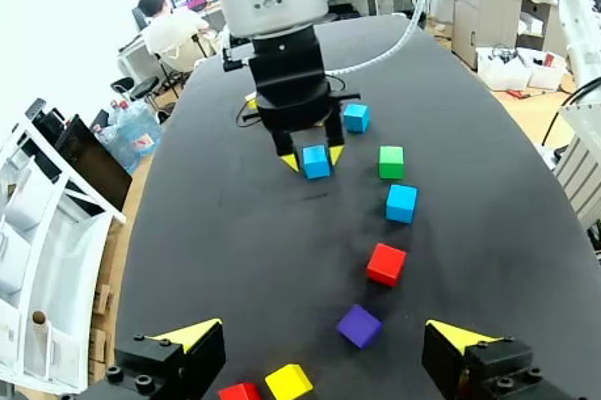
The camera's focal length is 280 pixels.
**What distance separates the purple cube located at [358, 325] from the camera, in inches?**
9.3 in.

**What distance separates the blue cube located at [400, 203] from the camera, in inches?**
11.6 in.

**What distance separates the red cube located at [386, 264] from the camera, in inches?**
10.3 in.

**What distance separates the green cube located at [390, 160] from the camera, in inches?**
12.9 in.

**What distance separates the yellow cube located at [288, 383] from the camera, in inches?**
8.6 in.

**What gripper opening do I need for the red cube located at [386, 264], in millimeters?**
35 mm.

